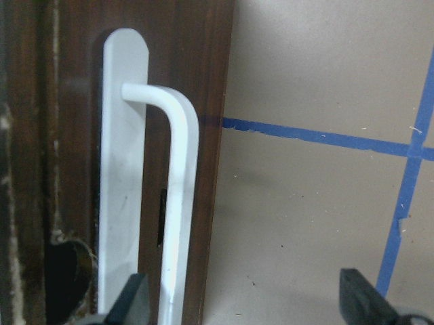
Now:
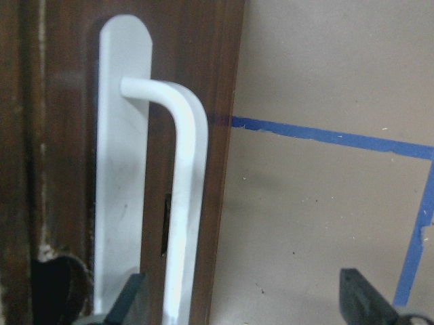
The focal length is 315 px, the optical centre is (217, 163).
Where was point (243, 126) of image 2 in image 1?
[234, 127]
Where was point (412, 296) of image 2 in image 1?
[392, 285]
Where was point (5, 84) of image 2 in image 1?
[26, 90]
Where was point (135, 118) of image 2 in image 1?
[134, 119]
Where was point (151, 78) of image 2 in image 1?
[148, 83]
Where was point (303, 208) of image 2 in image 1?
[290, 203]
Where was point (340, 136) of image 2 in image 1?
[324, 135]
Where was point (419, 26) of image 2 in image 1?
[394, 33]
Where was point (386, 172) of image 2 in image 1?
[366, 168]
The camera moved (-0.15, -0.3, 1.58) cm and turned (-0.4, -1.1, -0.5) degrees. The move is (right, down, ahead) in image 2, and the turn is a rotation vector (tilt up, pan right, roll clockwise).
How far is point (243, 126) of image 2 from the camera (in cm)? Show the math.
Match in image 1: (234, 127)
Lens distortion: small
Corrected for the turn = (234, 127) rotated by (0.4, 1.1, 0.5) degrees = (240, 125)
Shift in x = 240 - 243 = -3 px, too small to triangulate
Depth by eye: about 27.0 cm
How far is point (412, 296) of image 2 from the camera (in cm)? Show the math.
Match in image 1: (392, 285)
Lens distortion: small
Corrected for the turn = (392, 285) rotated by (0.4, 1.1, 0.5) degrees = (398, 285)
Shift in x = 398 - 412 = -14 px
Pixels from centre = 398 - 217 = 181 px
Depth = (focal length * move right - pixels from centre * move ahead) / shift = (315 * (-0.15) - 181 * 1.58) / (-14) = (-47.25 - 285.98) / (-14) = -333.23 / (-14) = 23.8 cm
